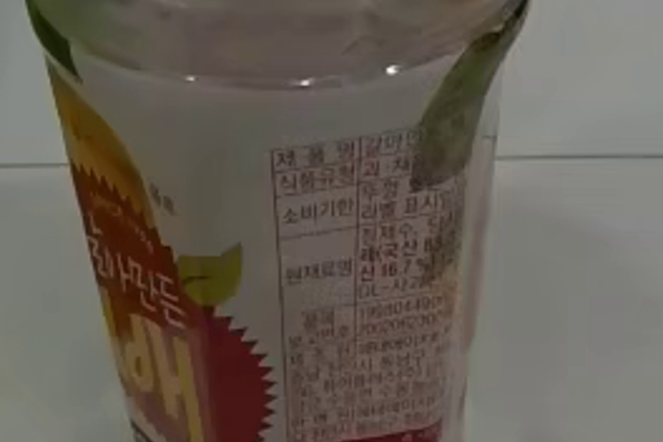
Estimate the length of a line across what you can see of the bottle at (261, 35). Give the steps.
Actual size ≈ 5.9 cm
Endpoints: (36, 35), (518, 35)
Size in the image = 518 − 36 = 482 px
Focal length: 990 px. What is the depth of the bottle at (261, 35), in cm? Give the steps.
Distance = focal length × actual size ÷ size in the image = 990 × 5.9 ÷ 482 = 12.1 cm
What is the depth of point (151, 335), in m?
0.150
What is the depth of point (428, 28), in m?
0.113
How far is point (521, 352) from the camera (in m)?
0.270
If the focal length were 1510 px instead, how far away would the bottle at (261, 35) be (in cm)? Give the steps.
Distance = focal length × actual size ÷ size in the image = 1510 × 5.9 ÷ 482 = 18.5 cm
